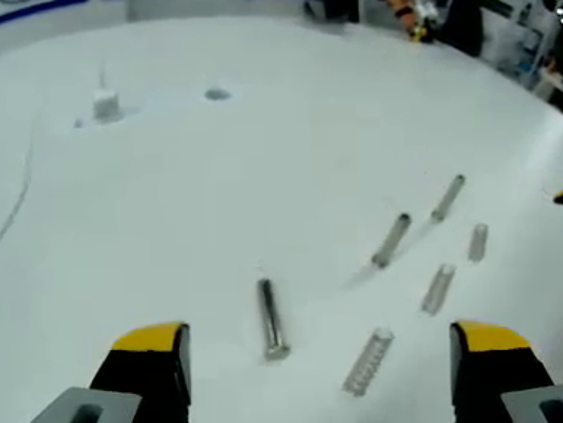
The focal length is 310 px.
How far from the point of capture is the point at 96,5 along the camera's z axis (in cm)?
134.9

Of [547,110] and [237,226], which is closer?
[237,226]

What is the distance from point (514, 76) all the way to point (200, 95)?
10.776ft

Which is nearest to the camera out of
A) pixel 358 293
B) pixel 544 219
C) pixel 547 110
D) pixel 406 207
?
pixel 358 293

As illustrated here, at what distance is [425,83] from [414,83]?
0.04m

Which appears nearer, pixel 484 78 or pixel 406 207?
pixel 406 207

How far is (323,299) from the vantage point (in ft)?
0.77

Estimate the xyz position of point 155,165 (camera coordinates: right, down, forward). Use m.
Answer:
(-0.136, -0.046, 0.310)

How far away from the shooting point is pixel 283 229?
10.98 inches

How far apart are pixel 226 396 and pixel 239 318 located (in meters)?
0.06

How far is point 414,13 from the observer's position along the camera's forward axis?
1085 millimetres

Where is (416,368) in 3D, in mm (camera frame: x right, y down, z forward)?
(97, 121, 197)

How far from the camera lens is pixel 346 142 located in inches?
15.84

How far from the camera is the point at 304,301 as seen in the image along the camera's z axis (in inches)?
9.07

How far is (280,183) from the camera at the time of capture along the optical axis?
323 millimetres

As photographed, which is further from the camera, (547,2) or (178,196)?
(547,2)

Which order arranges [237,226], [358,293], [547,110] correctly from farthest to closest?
1. [547,110]
2. [237,226]
3. [358,293]

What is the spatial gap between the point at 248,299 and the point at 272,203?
106 millimetres

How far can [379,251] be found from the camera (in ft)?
0.84

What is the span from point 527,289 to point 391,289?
0.18 m

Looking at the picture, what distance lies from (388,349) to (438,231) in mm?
157

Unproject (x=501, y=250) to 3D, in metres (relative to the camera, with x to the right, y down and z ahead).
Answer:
(0.254, 0.052, 0.296)

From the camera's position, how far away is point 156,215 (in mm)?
266
